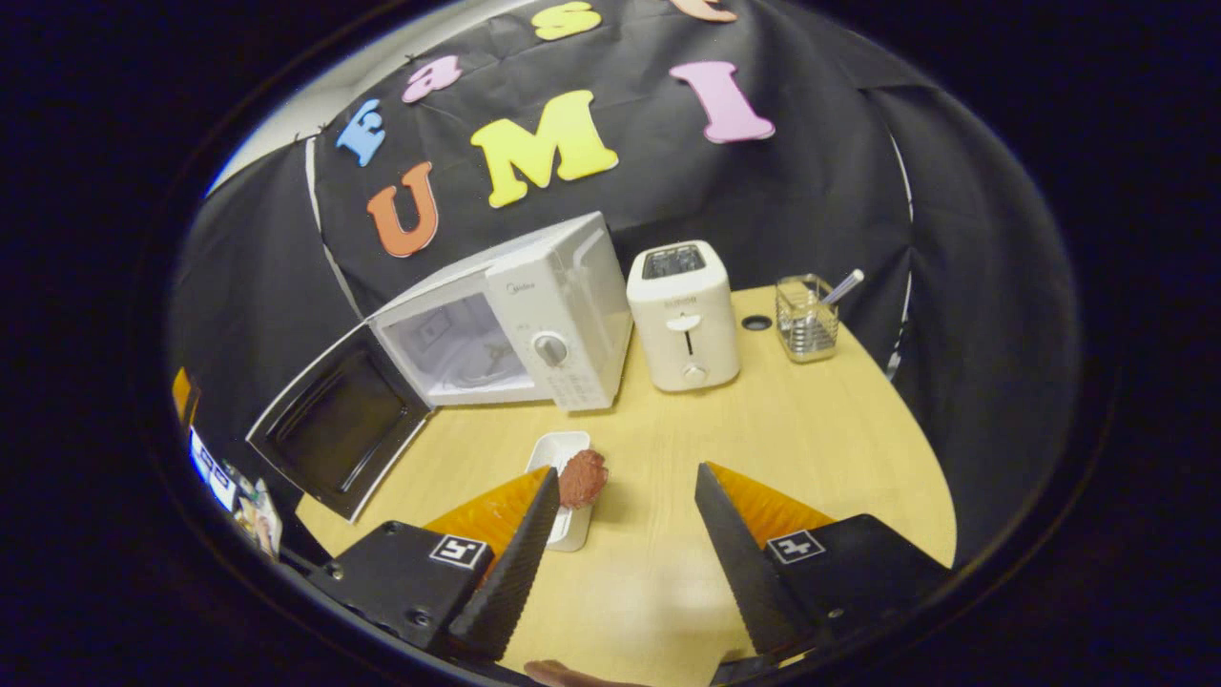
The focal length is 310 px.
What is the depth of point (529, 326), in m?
0.349
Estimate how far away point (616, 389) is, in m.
0.439
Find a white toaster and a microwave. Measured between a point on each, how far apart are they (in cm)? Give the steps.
White toaster: pixel (675, 280), depth ≈ 35.3 cm
Microwave: pixel (548, 316), depth ≈ 33.8 cm
Gap in the image plane ≈ 15.7 cm
Depth gap = 35.3 - 33.8 = 1.5 cm
Straight-line distance = sqrt(gap in the image plane^2 + depth gap^2) = sqrt(15.7^2 + 1.5^2) = 15.8 cm
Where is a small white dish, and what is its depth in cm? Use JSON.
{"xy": [557, 445], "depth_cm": 35.2}
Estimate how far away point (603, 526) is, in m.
0.269
